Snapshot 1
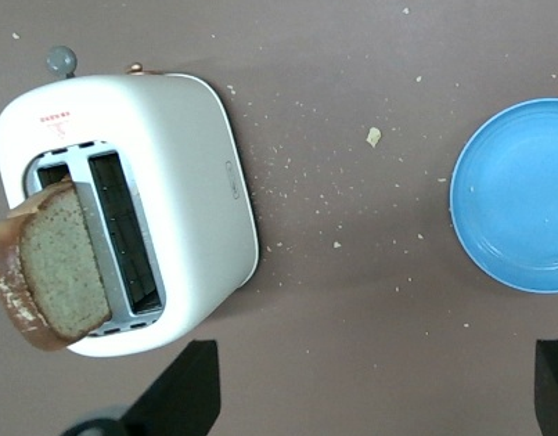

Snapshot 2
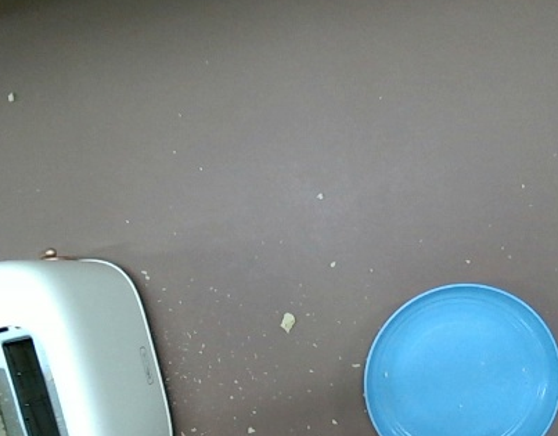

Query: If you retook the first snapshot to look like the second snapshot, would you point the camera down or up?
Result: up
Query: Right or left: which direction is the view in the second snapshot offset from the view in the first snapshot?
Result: right
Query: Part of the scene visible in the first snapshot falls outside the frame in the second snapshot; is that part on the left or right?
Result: left
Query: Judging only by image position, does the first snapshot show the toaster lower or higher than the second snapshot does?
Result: higher
